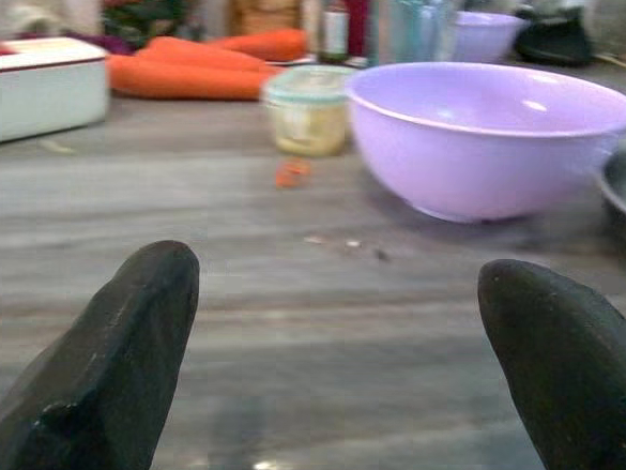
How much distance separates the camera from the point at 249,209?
0.257 m

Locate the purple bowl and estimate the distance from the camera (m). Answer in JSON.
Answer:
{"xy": [482, 134], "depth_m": 0.177}

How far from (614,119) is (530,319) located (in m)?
0.190

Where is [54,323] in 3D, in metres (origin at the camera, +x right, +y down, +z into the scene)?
(-0.104, 0.036, 0.174)

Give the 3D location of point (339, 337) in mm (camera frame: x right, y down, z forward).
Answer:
(10, 40, 169)

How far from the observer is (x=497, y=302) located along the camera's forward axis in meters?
0.095

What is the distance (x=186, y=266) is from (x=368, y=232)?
15.4 centimetres

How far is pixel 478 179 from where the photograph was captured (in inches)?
7.79

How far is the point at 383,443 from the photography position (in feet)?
0.433

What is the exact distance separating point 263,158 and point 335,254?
13.1 cm

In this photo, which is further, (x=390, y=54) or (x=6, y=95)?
(x=390, y=54)

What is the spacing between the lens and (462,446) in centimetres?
13.1

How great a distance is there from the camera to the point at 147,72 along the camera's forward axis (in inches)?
17.22

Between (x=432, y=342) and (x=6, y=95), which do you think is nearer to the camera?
(x=432, y=342)

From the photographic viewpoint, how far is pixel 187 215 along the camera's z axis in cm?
25.0

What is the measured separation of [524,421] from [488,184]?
0.445ft

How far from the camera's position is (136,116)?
0.409 m

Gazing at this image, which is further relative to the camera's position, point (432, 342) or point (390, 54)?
point (390, 54)
